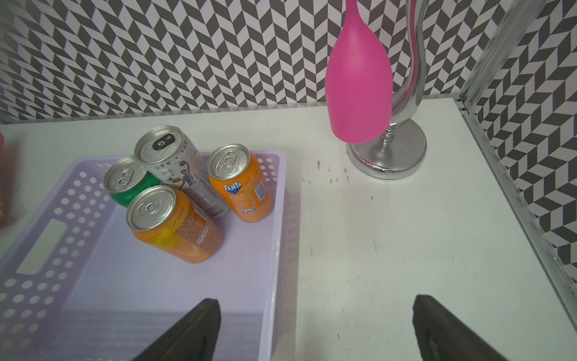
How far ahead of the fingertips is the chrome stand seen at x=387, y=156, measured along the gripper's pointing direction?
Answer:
I'd say 28.8 centimeters.
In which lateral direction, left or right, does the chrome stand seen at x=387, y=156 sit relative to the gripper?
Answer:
right
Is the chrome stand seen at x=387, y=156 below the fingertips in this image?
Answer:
No.
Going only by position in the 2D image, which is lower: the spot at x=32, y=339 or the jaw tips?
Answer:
The spot at x=32, y=339 is lower in the 2D image.
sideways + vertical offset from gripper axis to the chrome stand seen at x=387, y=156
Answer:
The gripper should go 14.7 centimeters right and 2.6 centimeters down.
